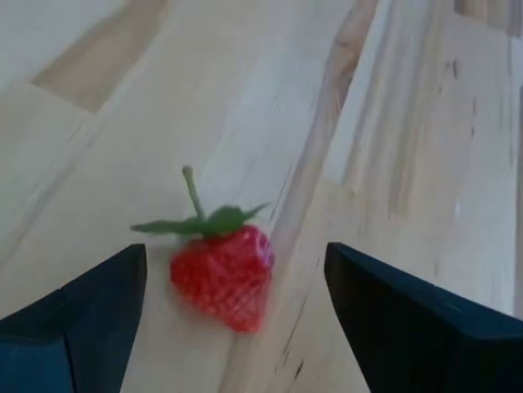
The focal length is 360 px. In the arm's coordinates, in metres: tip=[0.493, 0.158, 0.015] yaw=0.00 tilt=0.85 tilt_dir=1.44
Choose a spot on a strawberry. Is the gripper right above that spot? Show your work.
Strawberry: pixel (223, 262)
Going straight down, the gripper lands at: (243, 260)
Gap right in the image ≈ -0.007 m
Gap up in the image ≈ -0.002 m
Image right, in the arm's axes = (cos(yaw), sin(yaw)) = (cos(0.00), sin(0.00)) = (1.000, 0.000)
Image up, in the arm's axes = (-sin(yaw), cos(yaw)) = (0.000, 1.000)
Move = gap right × image right + gap up × image up = -0.007 × (1.000, 0.000) + (-0.002) × (0.000, 1.000) = (-0.007, -0.002) m
Target = tip + move = (0.493, 0.158) + (-0.007, -0.002) = (0.486, 0.156) m
Length of the move = √((-0.007)² + (-0.002)²) = 0.007 m
Lined up (within 0.02 m)? 0.007 < 0.02, so yes
